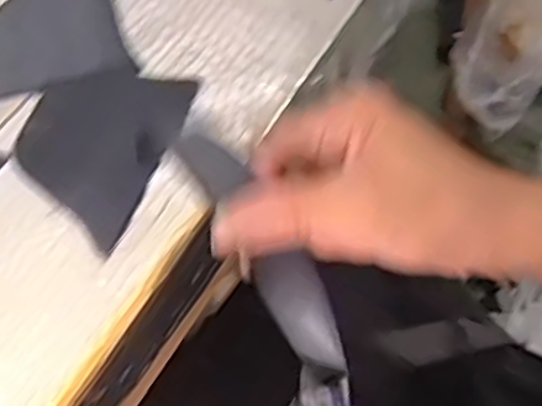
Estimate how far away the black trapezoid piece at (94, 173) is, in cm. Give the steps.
Edges: (193, 81), (100, 252)
Actual size ~ 11.4 cm
Size in the image = sqrt((193 - 100)**2 + (252 - 81)**2) = 195 px
Focal length ~ 740 px
Depth = focal length * actual size / size in the image = 740 * 11.4 / 195 = 43.3 cm
